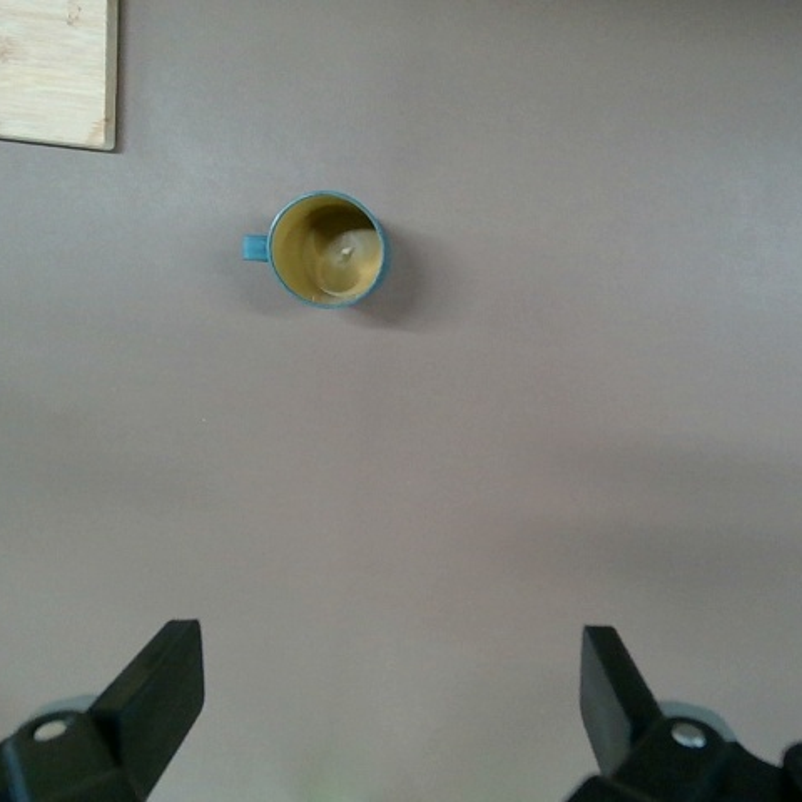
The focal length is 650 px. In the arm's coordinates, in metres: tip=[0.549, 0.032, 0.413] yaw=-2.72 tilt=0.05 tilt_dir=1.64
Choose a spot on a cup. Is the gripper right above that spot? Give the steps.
Cup: at (323, 246)
Spot straight below the gripper: (432, 394)
Gap right in the picture: about -0.090 m
Gap up in the picture: about 0.128 m
Picture right, in the arm's axes = (cos(yaw), sin(yaw)) = (cos(-2.72), sin(-2.72)) = (-0.912, -0.409)
Picture up, in the arm's axes = (-sin(yaw), cos(yaw)) = (0.409, -0.912)
Move = gap right * picture right + gap up * picture up = -0.090 * (-0.912, -0.409) + 0.128 * (0.409, -0.912) = (0.134, -0.080) m
Target = tip + move = (0.549, 0.032) + (0.134, -0.080) = (0.683, -0.048) m
Length of the move = sqrt(0.134^2 + (-0.080)^2) = 0.156 m
Lined up (within 0.02 m)? 0.156 >= 0.02, so no
